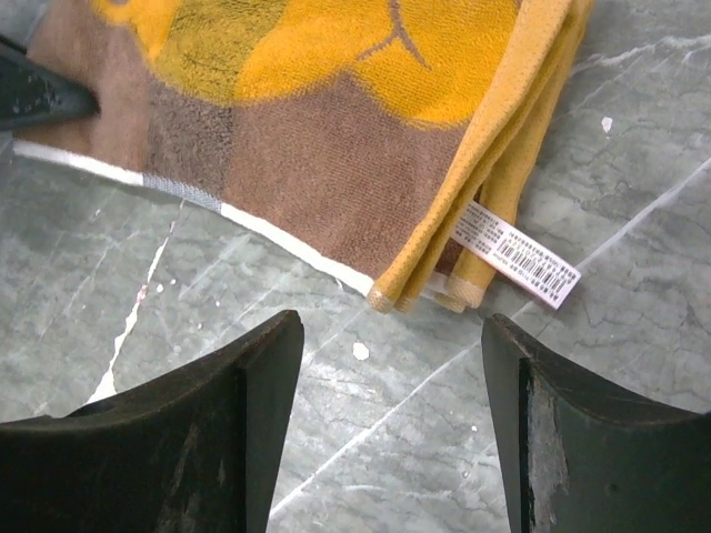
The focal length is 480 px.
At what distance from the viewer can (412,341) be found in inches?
7.67

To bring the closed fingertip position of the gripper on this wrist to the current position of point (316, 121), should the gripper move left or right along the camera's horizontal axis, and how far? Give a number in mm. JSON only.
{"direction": "left", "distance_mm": 26}

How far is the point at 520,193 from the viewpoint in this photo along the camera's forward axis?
169 millimetres

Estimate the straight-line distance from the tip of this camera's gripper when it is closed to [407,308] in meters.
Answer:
0.036

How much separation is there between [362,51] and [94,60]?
0.141 meters

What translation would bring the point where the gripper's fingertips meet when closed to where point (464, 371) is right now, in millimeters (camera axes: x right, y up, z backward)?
(32, -23, -36)

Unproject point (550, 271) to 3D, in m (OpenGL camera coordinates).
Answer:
(0.067, -0.002, -0.160)

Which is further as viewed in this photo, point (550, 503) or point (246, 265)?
point (246, 265)

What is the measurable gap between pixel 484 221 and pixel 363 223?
45mm

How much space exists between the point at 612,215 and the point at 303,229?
0.118 m

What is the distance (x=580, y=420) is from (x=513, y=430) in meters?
0.038

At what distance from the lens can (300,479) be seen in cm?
21.4

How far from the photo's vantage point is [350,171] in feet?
0.608

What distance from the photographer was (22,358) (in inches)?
11.38

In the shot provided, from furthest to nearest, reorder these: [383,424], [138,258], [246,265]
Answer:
[138,258] > [246,265] > [383,424]

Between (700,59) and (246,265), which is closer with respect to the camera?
(700,59)

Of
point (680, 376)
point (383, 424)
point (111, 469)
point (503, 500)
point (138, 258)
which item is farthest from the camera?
point (138, 258)

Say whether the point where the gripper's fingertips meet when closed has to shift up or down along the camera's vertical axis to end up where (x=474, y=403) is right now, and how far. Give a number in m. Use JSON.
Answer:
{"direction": "down", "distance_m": 0.035}

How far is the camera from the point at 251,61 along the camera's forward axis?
0.677ft

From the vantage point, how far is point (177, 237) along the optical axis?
24.7 centimetres

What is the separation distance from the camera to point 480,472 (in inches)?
7.14

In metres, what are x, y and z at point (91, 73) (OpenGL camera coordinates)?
(-0.127, 0.093, -0.246)

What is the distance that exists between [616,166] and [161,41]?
7.90 inches

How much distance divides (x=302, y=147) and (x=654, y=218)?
0.440 feet

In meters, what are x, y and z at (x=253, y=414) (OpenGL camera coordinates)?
(-0.021, -0.032, -0.106)

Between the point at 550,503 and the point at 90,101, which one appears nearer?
the point at 550,503

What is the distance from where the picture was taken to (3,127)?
0.239 m
